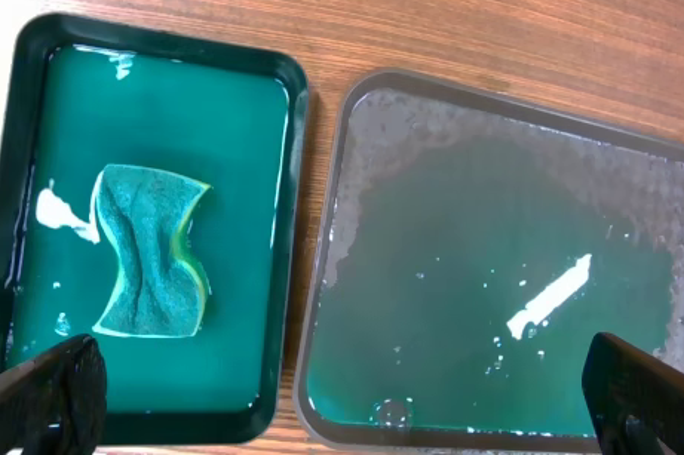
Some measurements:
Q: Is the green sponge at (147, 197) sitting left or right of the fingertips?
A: left
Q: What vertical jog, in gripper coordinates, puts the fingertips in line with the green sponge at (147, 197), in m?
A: 0.072 meters down
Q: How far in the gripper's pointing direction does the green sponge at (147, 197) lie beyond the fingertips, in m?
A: 0.211 meters
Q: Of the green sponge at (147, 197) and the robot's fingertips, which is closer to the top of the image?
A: the green sponge at (147, 197)
